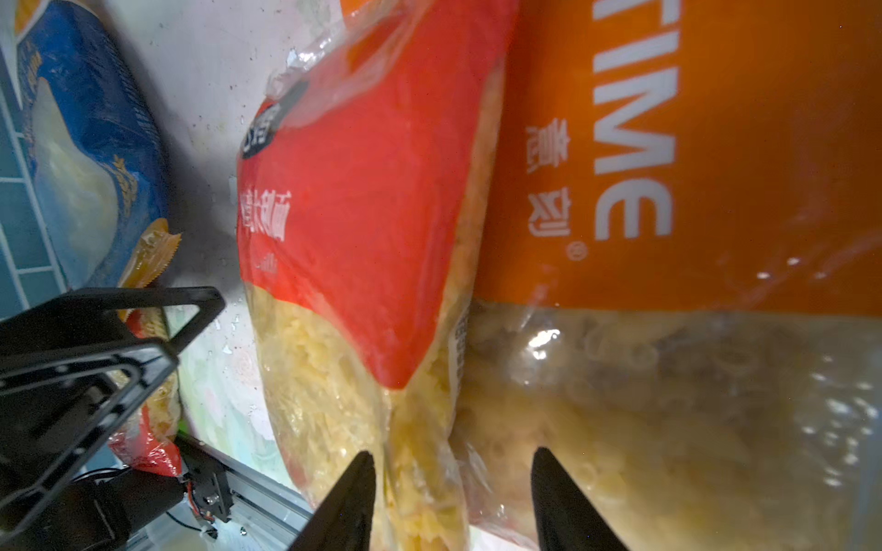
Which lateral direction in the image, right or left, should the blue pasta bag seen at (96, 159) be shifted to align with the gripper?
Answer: right
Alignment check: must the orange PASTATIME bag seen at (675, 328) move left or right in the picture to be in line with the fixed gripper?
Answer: left
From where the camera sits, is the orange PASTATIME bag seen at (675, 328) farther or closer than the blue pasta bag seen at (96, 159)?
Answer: closer
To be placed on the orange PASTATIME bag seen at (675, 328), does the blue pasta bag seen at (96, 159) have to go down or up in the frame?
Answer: down
